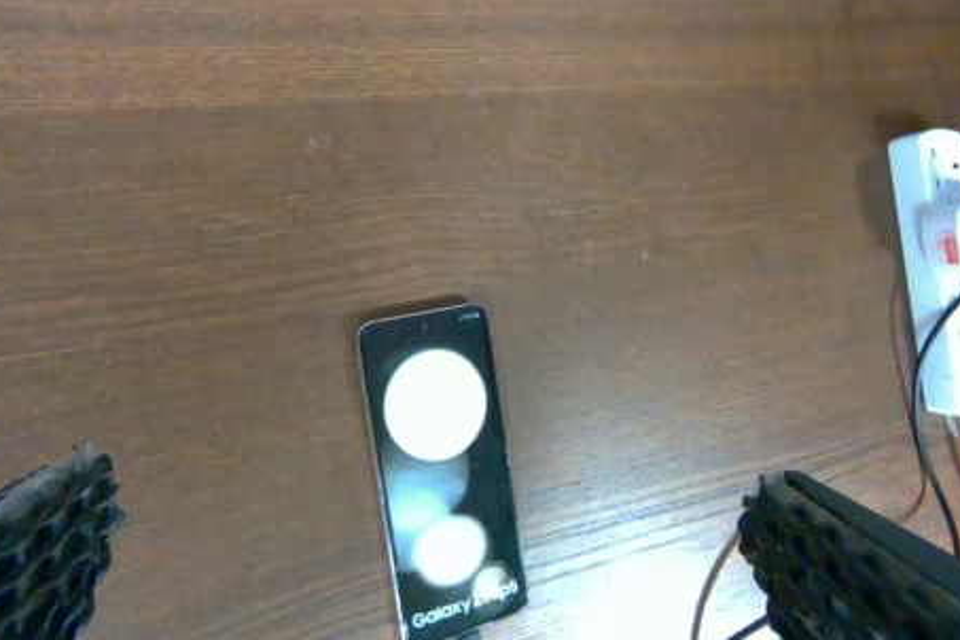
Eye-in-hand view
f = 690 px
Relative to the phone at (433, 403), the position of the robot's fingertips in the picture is lower.
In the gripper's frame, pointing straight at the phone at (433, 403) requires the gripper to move down.
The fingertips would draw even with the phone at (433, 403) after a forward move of 21.2 cm.
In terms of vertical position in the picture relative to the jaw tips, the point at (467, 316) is further up.
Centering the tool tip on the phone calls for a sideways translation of 0.6 cm to the left.
